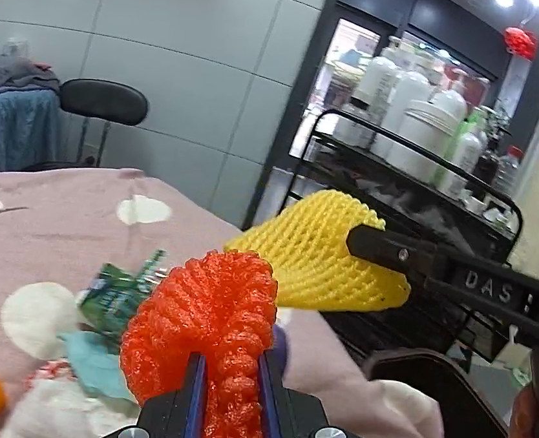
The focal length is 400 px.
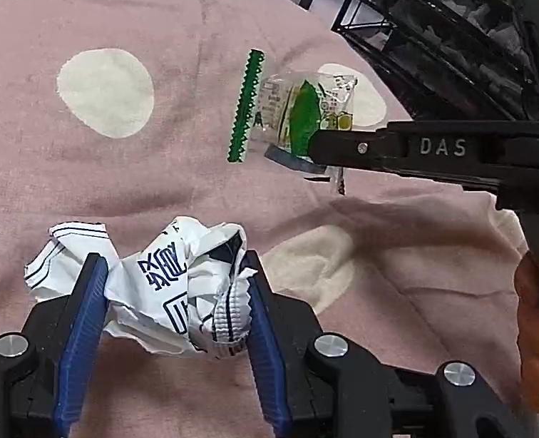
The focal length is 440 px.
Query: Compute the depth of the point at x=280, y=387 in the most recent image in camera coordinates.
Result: 7.7cm
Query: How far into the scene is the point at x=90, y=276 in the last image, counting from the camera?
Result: 10.4cm
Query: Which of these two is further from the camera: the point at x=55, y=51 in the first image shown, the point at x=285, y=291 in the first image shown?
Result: The point at x=55, y=51 in the first image shown
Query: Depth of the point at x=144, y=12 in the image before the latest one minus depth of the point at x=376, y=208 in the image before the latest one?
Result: 40.5cm
